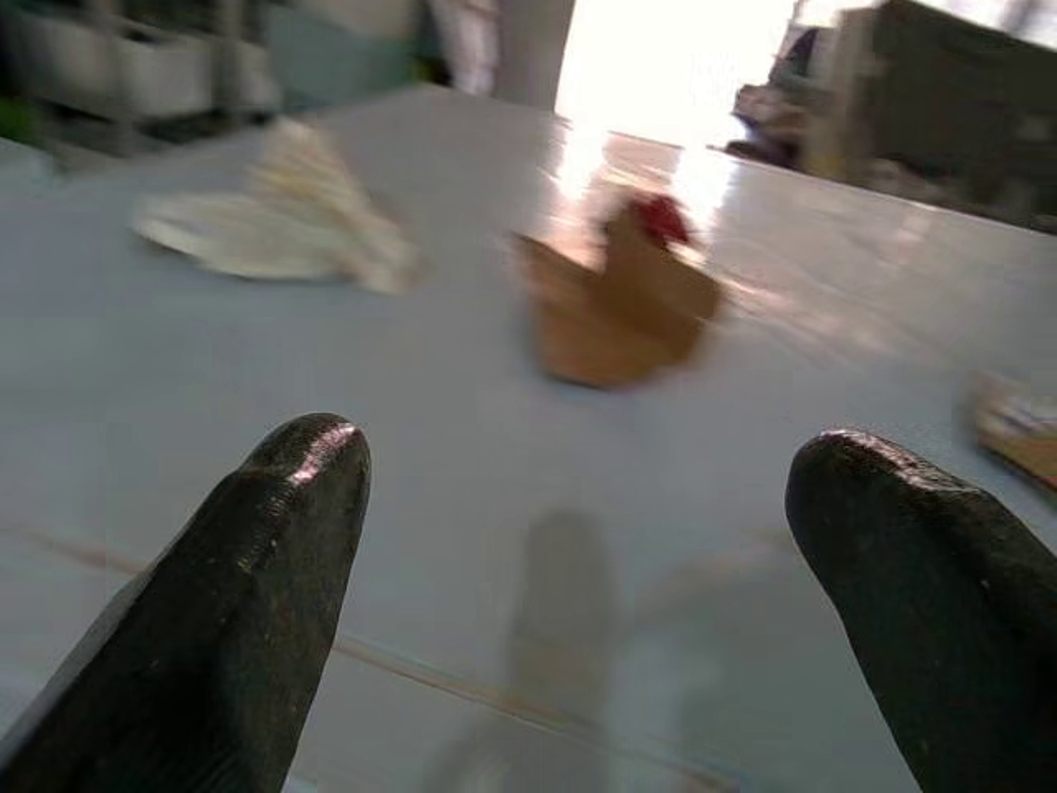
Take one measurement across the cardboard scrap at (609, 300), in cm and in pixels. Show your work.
Real span ≈ 7.9 cm
Edge pixels: (536, 322), (704, 273)
Span in pixels = √((704 − 536)² + (322 − 273)²) = 175 px
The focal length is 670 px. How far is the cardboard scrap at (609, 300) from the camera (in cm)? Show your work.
Distance from the camera = focal length × real span ÷ span in pixels = 670 × 7.9 ÷ 175 = 30.2 cm
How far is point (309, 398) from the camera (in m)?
0.238
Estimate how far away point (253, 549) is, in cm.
6.6
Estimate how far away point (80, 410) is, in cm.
21.0
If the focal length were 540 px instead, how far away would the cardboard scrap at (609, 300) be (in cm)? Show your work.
Distance from the camera = focal length × real span ÷ span in pixels = 540 × 7.9 ÷ 175 = 24.4 cm
